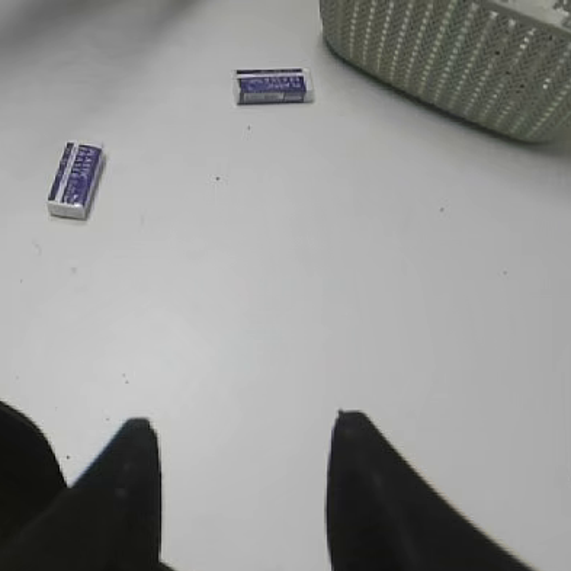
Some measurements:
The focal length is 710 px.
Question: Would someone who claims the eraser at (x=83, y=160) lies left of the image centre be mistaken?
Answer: no

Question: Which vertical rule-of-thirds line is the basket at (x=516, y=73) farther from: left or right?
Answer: left

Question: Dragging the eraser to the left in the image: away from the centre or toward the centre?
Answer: away from the centre

